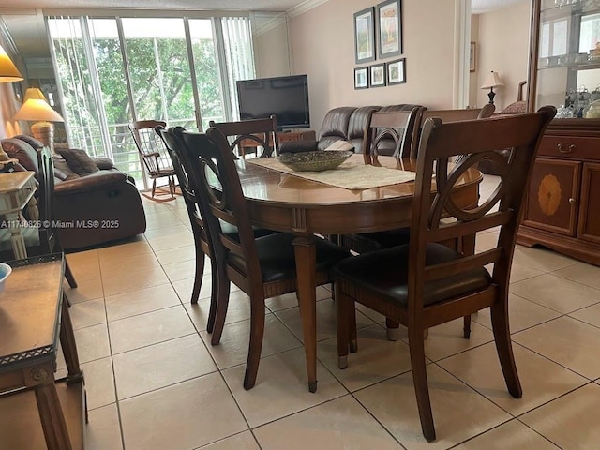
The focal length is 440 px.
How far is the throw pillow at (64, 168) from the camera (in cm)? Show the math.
Endpoints: (54, 153), (75, 178)
Real size ≈ 31.4 cm
Apparent size = √((75 - 54)² + (178 - 153)²) = 33 px
Distance = focal length × real size / apparent size = 440 × 31.4 / 33 = 418.7 cm
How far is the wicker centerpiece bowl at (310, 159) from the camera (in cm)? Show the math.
Endpoints: (276, 158), (352, 153)
Real size ≈ 34.4 cm
Apparent size = √((352 - 276)² + (158 - 153)²) = 76 px
Distance = focal length × real size / apparent size = 440 × 34.4 / 76 = 199.2 cm
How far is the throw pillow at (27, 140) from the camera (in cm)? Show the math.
Endpoints: (18, 135), (41, 148)
Real size ≈ 23.8 cm
Apparent size = √((41 - 18)² + (148 - 135)²) = 26 px
Distance = focal length × real size / apparent size = 440 × 23.8 / 26 = 402.8 cm
